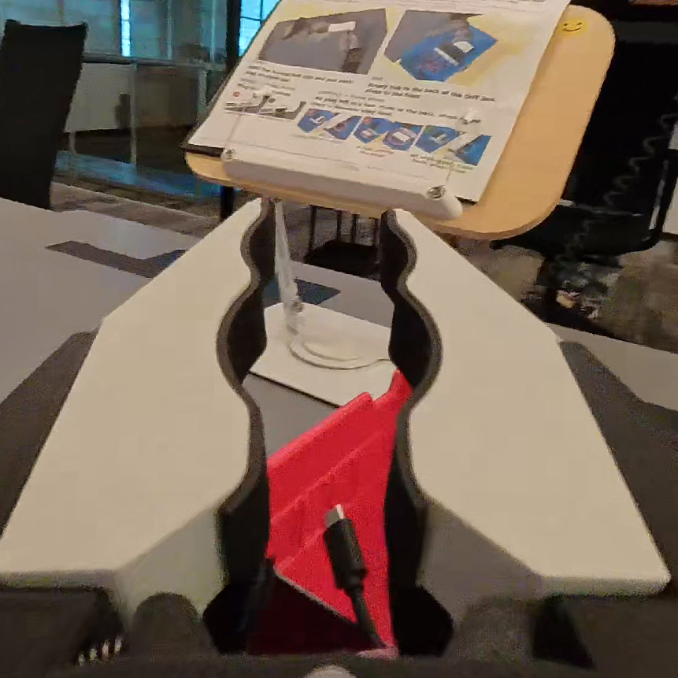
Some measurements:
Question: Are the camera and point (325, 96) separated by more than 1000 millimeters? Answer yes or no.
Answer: no

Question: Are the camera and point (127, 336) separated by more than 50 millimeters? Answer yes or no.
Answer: yes

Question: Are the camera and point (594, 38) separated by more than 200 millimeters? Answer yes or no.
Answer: yes

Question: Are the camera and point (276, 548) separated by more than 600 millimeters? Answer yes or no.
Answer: no

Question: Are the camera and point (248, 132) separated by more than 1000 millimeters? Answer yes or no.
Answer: no

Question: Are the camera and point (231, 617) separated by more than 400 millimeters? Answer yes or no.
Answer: no

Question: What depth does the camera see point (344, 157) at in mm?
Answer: 505 millimeters

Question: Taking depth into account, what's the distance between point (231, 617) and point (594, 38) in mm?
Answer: 489 millimeters

